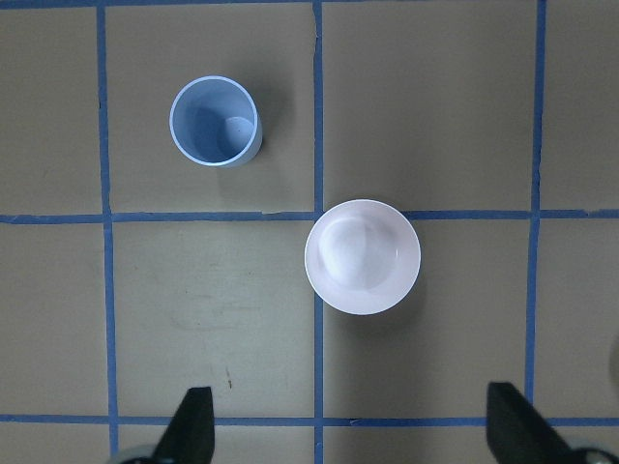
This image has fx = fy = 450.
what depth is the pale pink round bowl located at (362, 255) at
50 cm
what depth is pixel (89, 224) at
51 cm
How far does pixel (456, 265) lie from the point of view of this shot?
50 cm
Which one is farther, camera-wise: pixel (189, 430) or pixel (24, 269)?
pixel (24, 269)
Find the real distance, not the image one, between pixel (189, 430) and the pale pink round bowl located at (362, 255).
39 cm
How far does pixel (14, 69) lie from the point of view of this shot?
50 cm
